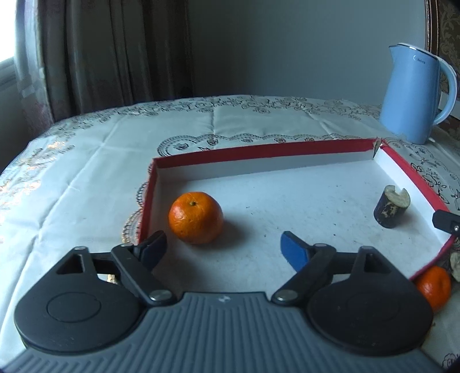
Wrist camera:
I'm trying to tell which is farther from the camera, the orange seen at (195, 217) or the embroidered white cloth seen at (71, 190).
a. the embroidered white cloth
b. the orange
a
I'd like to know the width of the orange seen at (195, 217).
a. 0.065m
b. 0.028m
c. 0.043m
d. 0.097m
c
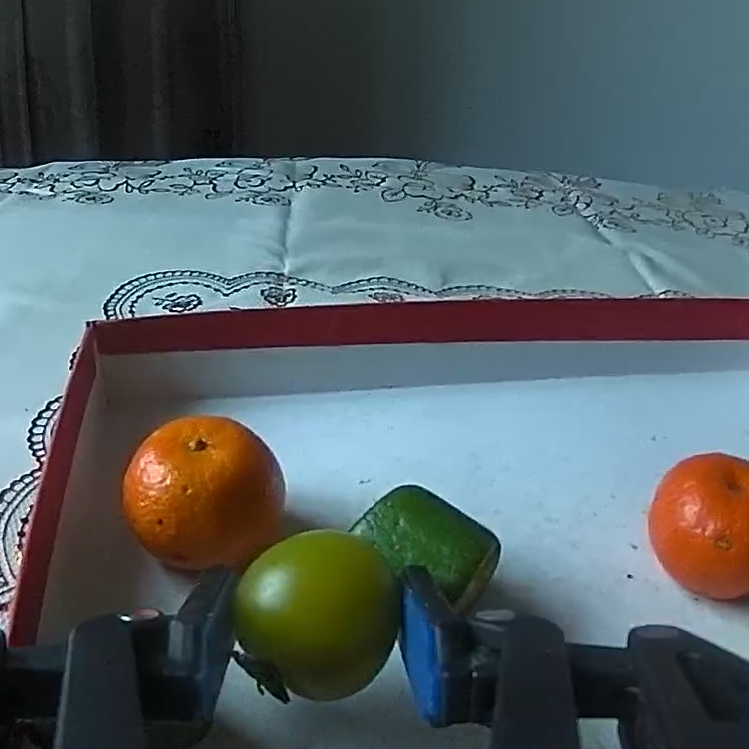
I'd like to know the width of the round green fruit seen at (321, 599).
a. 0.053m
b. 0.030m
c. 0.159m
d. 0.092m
b
